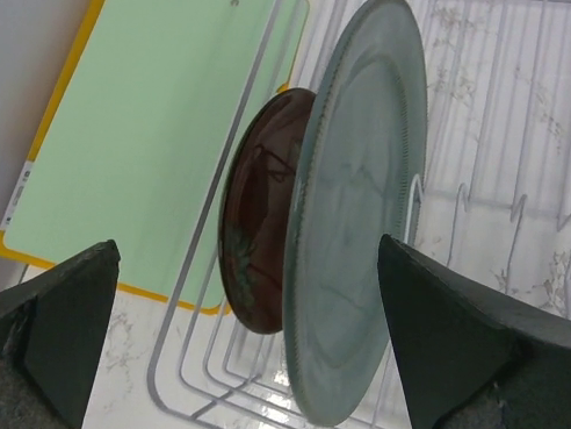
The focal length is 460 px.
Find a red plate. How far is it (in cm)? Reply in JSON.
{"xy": [253, 216], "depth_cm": 24.7}
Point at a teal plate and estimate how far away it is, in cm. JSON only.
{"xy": [362, 155], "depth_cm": 24.3}
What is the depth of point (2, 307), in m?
0.09
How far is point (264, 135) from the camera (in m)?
0.25
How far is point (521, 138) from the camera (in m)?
0.36
